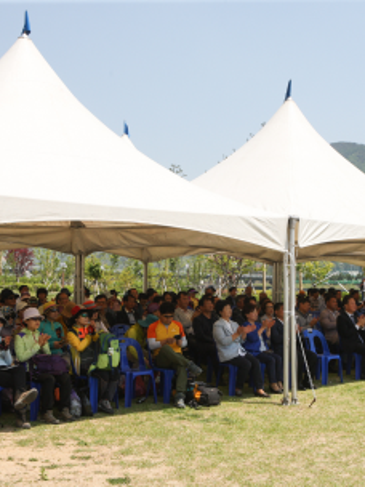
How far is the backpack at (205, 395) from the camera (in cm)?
715.2
